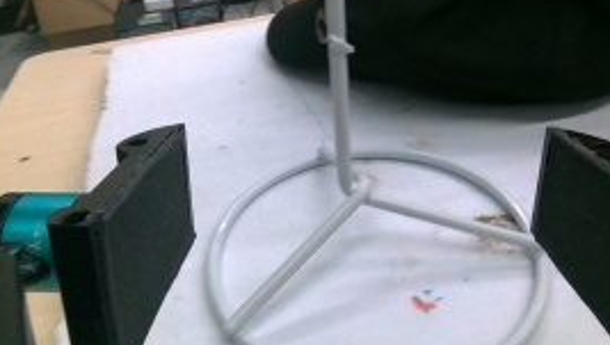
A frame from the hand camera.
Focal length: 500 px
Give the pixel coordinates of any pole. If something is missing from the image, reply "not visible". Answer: 339,30
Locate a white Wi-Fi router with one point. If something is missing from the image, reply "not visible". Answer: not visible
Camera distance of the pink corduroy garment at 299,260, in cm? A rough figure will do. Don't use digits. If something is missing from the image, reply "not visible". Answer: not visible
